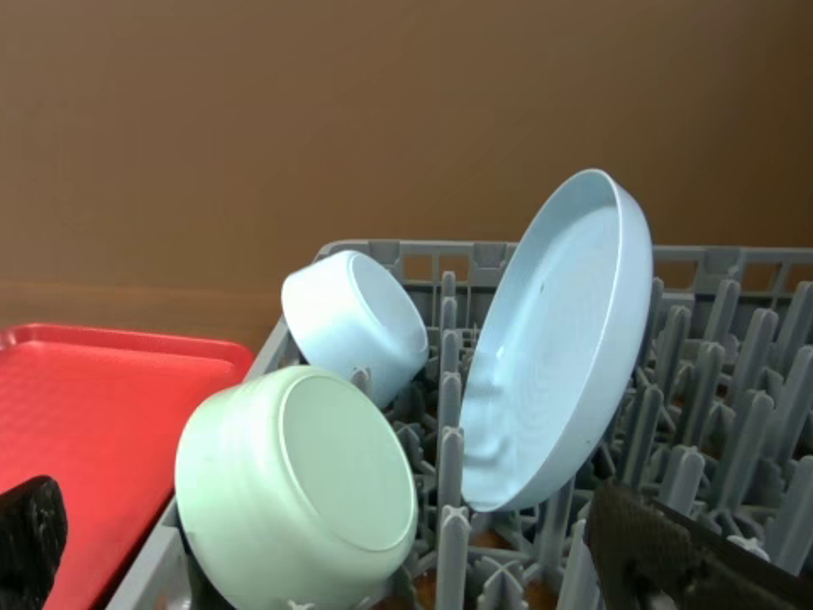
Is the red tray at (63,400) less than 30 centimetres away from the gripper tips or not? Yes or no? No.
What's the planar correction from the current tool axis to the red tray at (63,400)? 22.8 centimetres to the left, then 19.9 centimetres down.
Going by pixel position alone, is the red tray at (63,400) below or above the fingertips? Above.
